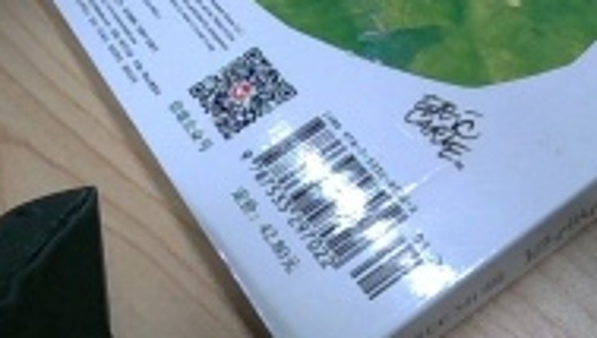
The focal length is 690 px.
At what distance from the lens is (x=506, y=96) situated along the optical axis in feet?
0.344

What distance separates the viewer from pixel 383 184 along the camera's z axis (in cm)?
10.2

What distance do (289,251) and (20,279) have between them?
0.139 ft

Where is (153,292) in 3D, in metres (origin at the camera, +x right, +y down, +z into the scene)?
(-0.025, 0.021, 0.118)

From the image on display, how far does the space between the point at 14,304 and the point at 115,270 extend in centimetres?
5.6

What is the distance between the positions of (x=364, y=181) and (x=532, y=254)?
27 millimetres

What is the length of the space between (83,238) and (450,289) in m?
0.048

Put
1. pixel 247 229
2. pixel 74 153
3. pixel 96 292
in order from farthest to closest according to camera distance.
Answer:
pixel 74 153 > pixel 247 229 > pixel 96 292

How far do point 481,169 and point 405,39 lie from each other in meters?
0.028

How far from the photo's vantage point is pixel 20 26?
15.8 centimetres

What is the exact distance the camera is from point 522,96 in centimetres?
10.4

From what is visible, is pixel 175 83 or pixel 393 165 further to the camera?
pixel 175 83

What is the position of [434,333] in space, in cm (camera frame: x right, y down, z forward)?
(2.0, 2.4, 10.0)

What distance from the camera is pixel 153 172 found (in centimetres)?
13.0

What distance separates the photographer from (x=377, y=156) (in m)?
0.105

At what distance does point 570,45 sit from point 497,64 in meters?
0.012

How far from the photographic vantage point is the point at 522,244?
0.317 ft

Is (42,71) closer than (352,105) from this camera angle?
No

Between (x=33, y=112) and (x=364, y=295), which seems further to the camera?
(x=33, y=112)

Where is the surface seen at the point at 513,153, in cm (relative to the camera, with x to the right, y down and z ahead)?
(3.2, -0.2, 10.0)

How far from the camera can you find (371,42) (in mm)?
116

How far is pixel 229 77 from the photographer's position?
0.396 feet

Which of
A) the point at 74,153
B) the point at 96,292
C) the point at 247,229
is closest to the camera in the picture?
the point at 96,292
